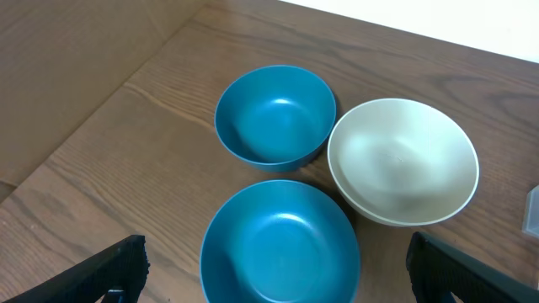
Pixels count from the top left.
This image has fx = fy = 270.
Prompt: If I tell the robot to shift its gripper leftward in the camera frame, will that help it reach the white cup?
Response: no

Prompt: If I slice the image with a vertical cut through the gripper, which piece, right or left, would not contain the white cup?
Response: left

